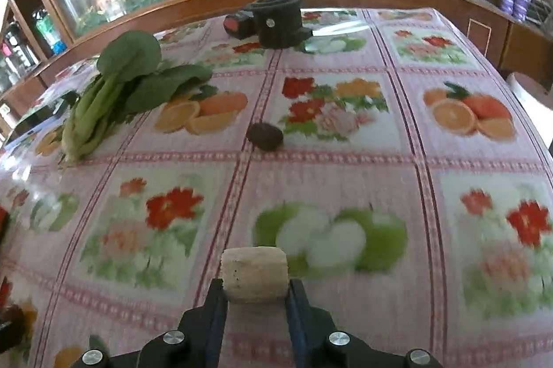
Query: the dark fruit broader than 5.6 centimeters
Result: no
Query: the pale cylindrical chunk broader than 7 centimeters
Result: no
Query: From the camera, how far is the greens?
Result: 26.2 centimeters.
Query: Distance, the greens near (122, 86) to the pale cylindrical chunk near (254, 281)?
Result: Looks like 27.8 centimeters.
